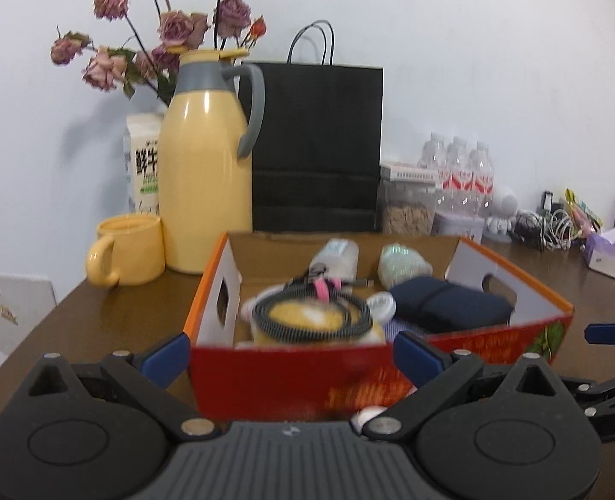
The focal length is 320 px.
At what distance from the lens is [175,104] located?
14.57 inches

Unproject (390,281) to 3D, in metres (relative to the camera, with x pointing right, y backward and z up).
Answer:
(0.099, -0.369, -0.037)

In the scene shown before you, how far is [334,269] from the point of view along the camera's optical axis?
313 millimetres

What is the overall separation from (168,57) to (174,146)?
0.154 meters

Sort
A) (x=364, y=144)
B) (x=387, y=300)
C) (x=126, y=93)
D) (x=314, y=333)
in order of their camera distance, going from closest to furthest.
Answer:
1. (x=314, y=333)
2. (x=387, y=300)
3. (x=126, y=93)
4. (x=364, y=144)

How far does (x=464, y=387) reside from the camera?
0.076 meters

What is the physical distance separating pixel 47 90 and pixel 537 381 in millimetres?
931

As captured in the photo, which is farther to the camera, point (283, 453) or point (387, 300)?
point (387, 300)

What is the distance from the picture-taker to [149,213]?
1.401 feet

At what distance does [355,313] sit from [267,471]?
20.5 centimetres

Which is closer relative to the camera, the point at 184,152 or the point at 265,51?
the point at 184,152

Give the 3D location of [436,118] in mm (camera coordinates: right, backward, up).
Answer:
(293, -635, 296)

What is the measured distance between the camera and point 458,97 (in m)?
0.620

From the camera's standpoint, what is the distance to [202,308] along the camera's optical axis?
0.214 m

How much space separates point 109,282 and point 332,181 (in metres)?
0.391

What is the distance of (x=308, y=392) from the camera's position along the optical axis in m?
0.188

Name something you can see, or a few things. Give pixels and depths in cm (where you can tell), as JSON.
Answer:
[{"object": "clear bottle", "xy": [338, 256]}, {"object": "seed jar", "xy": [407, 214], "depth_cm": 56.6}, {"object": "navy pouch", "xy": [449, 302], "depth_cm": 26.7}, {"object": "coiled black cable", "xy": [311, 312]}, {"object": "yellow thermos jug", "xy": [206, 166], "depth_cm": 38.4}, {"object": "black paper bag", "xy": [314, 149], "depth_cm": 53.4}]

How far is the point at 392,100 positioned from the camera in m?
0.617
